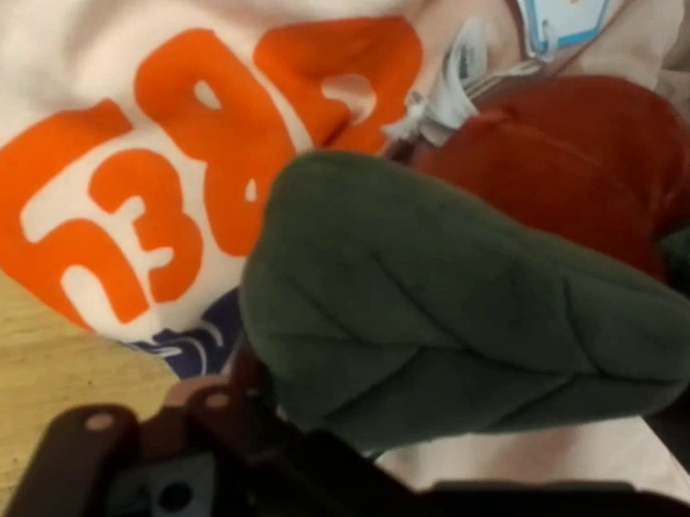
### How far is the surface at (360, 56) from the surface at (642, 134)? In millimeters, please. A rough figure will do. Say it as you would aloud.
Sixty-four millimetres.

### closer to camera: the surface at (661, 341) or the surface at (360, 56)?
The surface at (661, 341).

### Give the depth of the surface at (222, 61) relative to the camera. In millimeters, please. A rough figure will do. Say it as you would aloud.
One hundred fifty millimetres.

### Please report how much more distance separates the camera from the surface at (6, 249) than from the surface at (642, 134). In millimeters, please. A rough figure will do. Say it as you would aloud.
Twenty-one millimetres.

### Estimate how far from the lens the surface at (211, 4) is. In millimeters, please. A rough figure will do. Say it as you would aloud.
One hundred forty-six millimetres.

